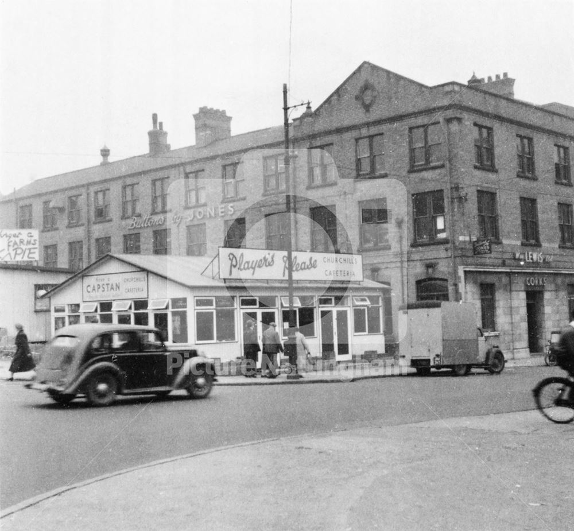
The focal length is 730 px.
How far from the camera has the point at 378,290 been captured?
3253 cm

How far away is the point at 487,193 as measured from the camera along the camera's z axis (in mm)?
33562

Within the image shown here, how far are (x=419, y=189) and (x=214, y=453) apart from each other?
25.8m

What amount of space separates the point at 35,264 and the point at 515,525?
160ft

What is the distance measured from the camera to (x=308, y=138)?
37219 mm

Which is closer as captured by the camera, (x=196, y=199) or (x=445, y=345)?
(x=445, y=345)

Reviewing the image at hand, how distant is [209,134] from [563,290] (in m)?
21.3

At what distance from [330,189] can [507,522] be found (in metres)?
30.9

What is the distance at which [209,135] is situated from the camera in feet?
140

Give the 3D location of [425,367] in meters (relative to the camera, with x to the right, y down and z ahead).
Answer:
(4.55, 3.35, 24.14)

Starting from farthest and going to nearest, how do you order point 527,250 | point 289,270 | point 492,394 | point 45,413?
point 527,250, point 289,270, point 492,394, point 45,413

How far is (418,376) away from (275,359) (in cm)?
474

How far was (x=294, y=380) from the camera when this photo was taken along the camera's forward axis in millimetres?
21328

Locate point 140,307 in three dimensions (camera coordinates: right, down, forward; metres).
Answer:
(-5.52, 1.60, 27.55)

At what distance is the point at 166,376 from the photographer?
1548cm

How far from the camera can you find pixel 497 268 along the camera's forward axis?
32781 millimetres

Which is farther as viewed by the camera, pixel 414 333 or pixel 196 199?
pixel 196 199

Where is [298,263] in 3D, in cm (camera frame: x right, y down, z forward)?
(46, -9, 2886)

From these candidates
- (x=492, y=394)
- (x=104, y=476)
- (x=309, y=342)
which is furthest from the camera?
(x=309, y=342)

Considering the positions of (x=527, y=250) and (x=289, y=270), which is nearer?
(x=289, y=270)

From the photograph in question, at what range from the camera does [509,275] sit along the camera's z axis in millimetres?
33719

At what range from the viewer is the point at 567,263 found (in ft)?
121

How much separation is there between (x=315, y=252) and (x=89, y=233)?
23.5 meters
